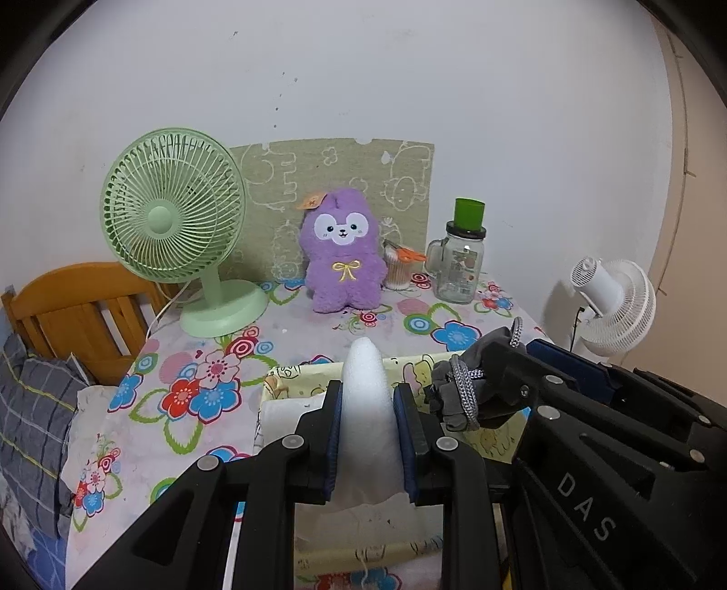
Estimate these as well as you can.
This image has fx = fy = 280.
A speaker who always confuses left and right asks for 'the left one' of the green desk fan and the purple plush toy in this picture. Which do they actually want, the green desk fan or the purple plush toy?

the purple plush toy

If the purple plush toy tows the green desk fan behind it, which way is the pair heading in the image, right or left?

right

